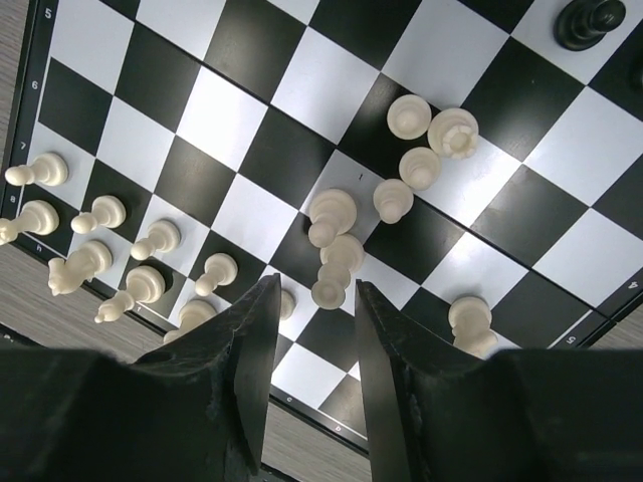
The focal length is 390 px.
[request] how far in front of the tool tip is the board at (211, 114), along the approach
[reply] 0.062 m.
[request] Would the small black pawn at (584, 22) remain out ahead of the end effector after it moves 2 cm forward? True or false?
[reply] True.
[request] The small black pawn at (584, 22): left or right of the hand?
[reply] Right.
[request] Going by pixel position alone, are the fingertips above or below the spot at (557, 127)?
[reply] Below.
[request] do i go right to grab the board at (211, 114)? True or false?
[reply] False.
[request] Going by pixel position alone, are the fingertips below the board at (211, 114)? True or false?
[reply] True.
